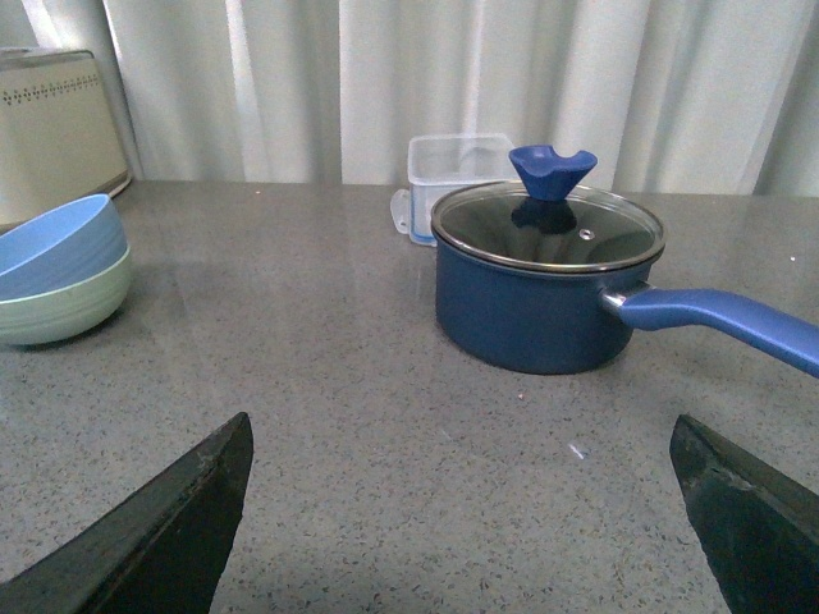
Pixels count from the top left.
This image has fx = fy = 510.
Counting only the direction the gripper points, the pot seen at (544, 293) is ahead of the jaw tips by 210 mm.
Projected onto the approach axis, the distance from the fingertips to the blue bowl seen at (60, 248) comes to 247 mm.
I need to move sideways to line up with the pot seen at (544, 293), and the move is 76 mm right.
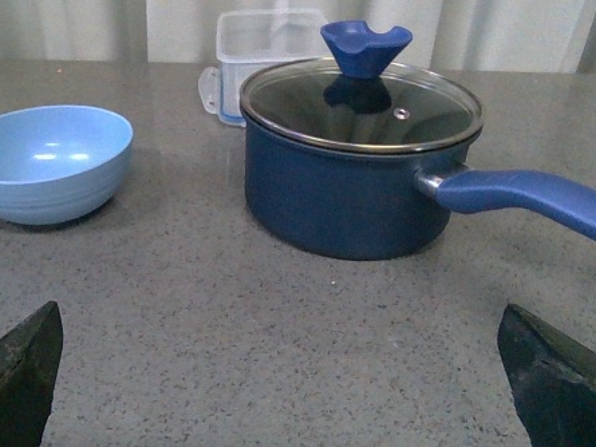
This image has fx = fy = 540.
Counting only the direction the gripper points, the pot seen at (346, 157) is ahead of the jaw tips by 211 mm.
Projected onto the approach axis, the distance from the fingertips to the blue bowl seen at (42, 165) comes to 331 mm.
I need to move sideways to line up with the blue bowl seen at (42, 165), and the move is 166 mm left.
